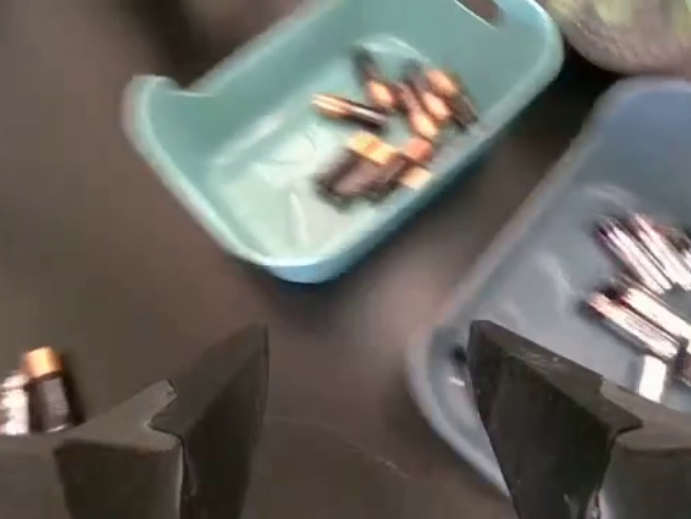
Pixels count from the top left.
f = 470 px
Prompt: Can you tell how far the point at 56,358 is from the camera? Don't use digits.
Response: twenty-seven centimetres

Prompt: Based on this photo, what's the distance between the point at 56,358 and the point at 385,55? Don't use digits.
Response: twenty-nine centimetres

Prompt: Is the point at 416,366 in excess of 20 centimetres from the lens?
Response: yes

Prompt: So how far away from us is the point at 370,67 in this picture? Don't use digits.
Response: thirty-one centimetres

Prompt: Please tell me the depth of the point at 111,56 as seen from the camera. Don't use digits.
Response: thirty-four centimetres

